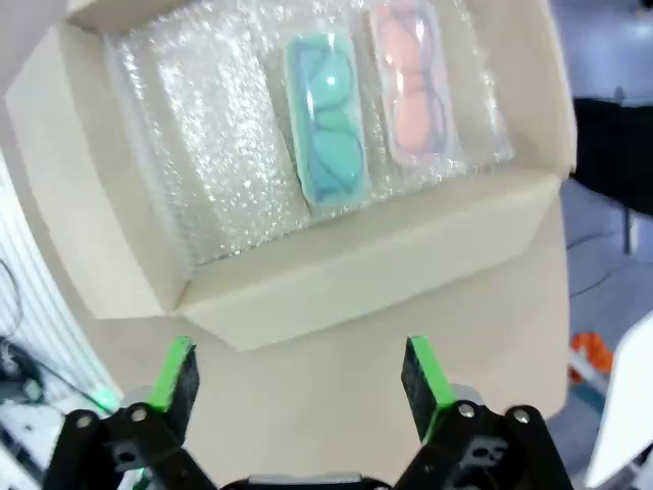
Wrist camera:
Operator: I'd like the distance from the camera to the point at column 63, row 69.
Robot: 189 mm.
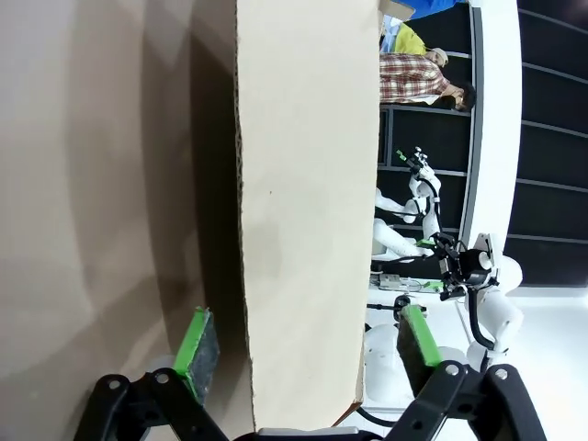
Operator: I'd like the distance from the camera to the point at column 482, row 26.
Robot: 3358 mm.
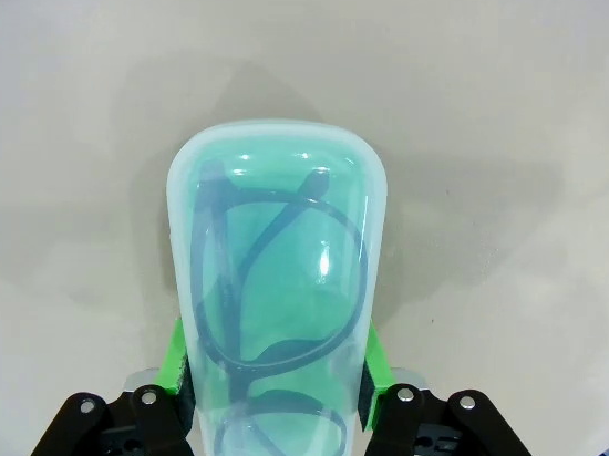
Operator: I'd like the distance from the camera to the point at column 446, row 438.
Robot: 91 mm.
